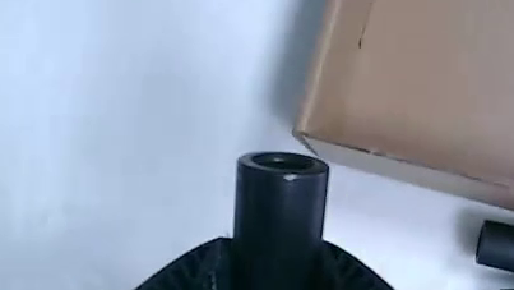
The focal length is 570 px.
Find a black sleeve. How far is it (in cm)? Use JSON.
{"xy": [282, 215], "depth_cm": 11.9}
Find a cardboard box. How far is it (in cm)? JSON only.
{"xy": [438, 170], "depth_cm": 19.4}
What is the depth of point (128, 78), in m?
0.28
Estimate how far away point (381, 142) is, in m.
0.25
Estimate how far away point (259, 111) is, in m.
0.27
